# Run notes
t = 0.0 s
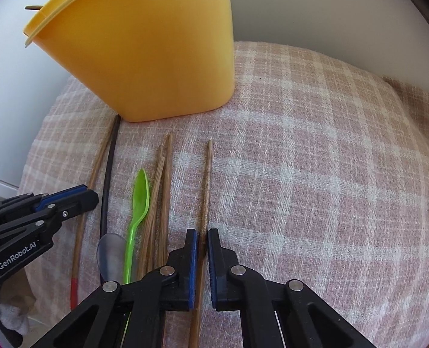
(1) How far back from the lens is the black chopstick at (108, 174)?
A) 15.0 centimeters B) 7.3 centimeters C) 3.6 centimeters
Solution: A
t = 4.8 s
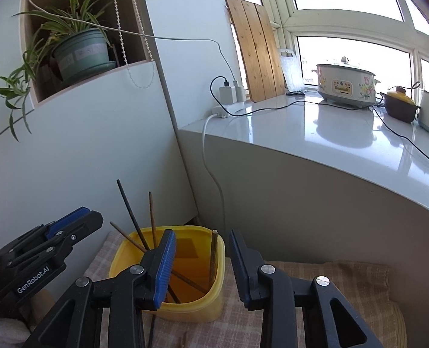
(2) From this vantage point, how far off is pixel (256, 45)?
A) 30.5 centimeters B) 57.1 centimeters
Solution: B
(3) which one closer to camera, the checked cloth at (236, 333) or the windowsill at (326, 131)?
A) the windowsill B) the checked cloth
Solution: B
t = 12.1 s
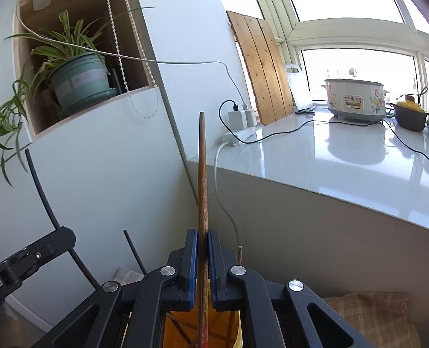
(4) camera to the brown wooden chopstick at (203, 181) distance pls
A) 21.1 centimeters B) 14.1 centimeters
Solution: B
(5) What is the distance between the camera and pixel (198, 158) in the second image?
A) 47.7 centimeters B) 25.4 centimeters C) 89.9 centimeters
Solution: A
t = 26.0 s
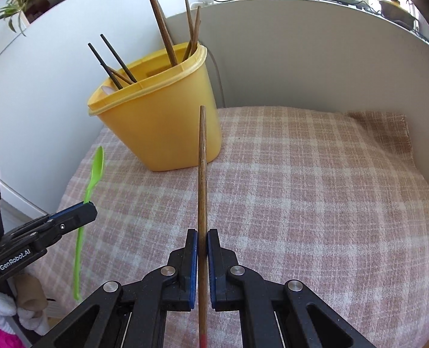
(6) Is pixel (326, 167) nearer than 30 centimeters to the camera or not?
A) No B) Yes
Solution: B
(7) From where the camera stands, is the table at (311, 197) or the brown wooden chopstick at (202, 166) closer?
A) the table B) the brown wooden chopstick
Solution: B
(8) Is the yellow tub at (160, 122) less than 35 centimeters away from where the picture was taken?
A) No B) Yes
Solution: B
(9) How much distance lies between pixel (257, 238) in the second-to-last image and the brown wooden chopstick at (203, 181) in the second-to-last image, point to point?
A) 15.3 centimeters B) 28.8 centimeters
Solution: B
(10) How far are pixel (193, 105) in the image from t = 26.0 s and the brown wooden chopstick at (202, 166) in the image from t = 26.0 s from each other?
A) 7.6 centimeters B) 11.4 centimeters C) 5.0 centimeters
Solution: A
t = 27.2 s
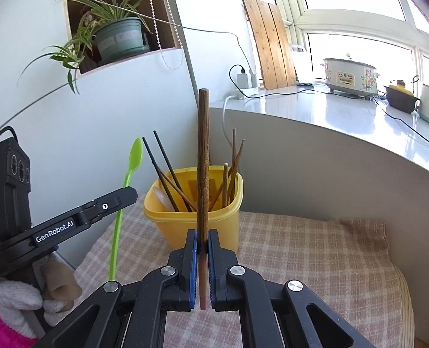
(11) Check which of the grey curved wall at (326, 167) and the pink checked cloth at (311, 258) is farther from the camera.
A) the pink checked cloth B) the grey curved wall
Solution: B
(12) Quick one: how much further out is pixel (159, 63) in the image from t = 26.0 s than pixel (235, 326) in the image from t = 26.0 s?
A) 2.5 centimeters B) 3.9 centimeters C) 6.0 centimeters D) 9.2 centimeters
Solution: D
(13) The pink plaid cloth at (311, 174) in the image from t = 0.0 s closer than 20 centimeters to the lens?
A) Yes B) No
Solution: A
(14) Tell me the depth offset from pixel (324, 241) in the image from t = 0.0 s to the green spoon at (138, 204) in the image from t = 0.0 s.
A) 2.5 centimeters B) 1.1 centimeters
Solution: A
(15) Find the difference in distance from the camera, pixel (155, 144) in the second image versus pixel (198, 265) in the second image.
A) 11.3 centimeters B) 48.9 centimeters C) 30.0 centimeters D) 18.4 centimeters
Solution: D
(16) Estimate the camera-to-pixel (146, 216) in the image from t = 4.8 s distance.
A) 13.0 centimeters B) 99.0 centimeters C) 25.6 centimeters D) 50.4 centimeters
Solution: D
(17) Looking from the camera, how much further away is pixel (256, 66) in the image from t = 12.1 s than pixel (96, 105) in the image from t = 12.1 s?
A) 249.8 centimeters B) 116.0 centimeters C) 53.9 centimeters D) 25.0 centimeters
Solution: D
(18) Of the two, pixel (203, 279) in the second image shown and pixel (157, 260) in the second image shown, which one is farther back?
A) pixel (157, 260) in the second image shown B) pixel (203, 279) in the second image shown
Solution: B
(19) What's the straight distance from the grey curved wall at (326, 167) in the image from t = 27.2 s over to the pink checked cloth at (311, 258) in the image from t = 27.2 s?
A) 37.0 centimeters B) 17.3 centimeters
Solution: B
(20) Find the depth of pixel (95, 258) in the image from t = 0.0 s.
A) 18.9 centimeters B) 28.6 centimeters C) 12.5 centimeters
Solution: C
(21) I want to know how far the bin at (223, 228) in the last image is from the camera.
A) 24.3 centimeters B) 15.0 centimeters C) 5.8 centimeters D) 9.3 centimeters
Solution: A
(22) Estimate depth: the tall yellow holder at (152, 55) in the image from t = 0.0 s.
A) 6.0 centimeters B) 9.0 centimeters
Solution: B
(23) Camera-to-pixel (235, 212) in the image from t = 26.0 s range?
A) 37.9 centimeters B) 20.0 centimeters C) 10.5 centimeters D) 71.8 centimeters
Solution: B
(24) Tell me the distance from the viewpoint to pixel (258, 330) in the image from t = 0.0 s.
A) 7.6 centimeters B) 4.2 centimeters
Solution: B
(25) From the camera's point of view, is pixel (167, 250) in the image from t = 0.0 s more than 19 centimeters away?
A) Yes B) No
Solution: B
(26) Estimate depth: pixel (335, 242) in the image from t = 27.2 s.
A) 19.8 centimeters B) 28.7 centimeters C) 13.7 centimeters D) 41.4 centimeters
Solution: B
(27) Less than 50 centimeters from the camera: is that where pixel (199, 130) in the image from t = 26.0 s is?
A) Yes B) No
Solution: A
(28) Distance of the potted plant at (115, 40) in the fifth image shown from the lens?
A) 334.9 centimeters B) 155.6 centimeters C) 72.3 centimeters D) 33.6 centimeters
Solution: D
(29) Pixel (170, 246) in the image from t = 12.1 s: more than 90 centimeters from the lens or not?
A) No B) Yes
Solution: A
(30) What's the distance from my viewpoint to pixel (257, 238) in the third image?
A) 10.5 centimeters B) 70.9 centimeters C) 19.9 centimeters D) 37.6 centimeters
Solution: D
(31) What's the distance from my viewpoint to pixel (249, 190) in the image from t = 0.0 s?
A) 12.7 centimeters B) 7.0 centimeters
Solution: A
